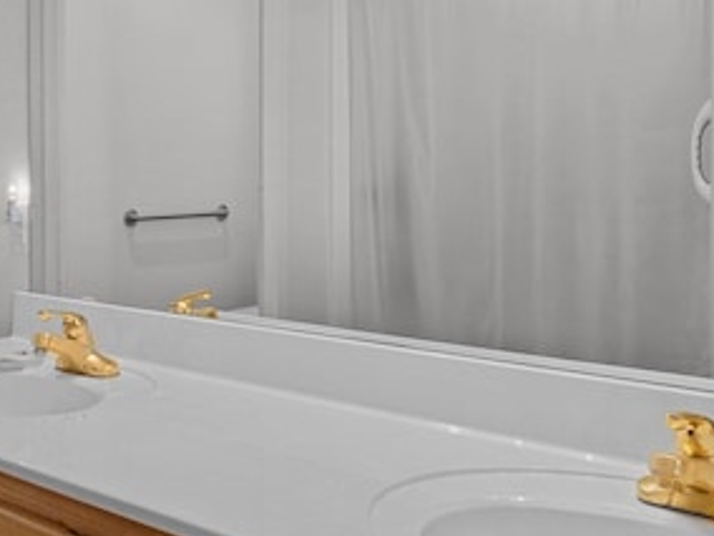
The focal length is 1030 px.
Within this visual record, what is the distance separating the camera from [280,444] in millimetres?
1435

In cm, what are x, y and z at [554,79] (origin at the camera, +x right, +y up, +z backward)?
(27, 26, -145)

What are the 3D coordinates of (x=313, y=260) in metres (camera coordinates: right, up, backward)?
(-0.08, 0.01, -1.74)

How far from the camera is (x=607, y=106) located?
1.41m

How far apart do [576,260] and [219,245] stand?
688 mm

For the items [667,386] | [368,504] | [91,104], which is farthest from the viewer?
[91,104]

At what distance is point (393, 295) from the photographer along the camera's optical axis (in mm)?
1650

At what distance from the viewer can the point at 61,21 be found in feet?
6.88

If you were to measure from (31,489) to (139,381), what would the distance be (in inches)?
20.1

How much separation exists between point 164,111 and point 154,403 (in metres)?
0.60

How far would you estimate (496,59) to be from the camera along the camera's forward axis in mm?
1500

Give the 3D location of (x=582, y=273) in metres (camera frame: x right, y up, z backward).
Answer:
(0.30, 0.00, -1.46)

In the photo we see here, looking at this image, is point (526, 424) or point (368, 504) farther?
point (526, 424)

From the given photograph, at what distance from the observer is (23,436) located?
4.69 feet

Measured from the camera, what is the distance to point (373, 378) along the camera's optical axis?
165 centimetres

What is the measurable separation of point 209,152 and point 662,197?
2.73 feet

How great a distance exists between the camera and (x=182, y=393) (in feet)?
5.69

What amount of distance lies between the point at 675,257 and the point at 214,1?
93cm

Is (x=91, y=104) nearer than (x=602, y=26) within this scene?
No

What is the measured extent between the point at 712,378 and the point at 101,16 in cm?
133

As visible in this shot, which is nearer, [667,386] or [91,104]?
[667,386]

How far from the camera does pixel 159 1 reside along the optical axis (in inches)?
75.4

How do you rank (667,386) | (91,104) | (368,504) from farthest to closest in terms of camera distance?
(91,104) > (667,386) > (368,504)
